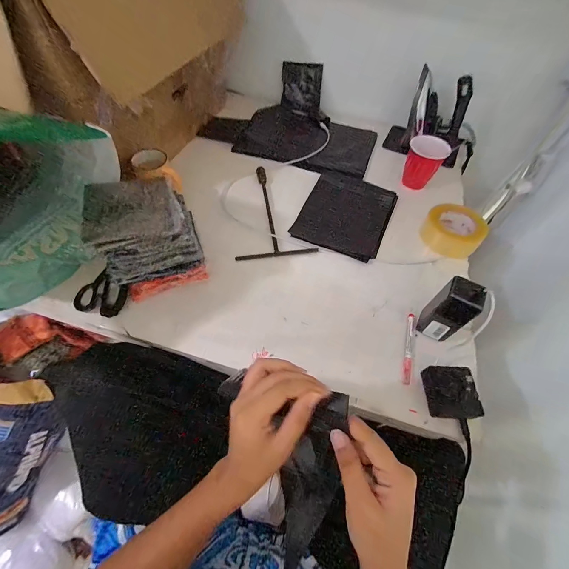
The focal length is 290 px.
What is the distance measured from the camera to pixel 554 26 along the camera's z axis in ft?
2.448

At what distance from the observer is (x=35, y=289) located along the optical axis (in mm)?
427

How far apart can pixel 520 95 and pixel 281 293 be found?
93.8 cm

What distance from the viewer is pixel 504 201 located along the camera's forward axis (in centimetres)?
81.7

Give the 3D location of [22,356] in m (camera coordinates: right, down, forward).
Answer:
(-0.697, 0.192, 0.771)

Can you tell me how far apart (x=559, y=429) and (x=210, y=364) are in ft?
2.178

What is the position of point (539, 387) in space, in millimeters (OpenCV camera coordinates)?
(532, 215, 603)

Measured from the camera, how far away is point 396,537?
0.749 ft

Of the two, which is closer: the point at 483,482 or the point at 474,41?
the point at 483,482

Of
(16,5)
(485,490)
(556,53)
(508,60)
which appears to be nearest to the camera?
(16,5)

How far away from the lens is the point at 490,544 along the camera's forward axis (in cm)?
56.4

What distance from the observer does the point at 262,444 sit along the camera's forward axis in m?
0.251

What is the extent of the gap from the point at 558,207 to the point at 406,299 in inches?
18.83

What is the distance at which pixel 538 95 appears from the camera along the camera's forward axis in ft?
2.599

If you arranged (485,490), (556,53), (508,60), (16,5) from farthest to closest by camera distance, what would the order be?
1. (508,60)
2. (556,53)
3. (485,490)
4. (16,5)

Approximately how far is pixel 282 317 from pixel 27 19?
596 mm

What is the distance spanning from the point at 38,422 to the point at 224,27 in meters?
1.242

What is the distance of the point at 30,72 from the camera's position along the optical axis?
46.2cm

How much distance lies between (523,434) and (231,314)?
64.5cm

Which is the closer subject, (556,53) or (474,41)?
(556,53)

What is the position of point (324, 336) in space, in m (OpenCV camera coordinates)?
(0.075, 0.097, 0.541)

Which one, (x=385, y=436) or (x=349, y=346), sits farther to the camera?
(x=349, y=346)

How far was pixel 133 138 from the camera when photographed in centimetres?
62.9
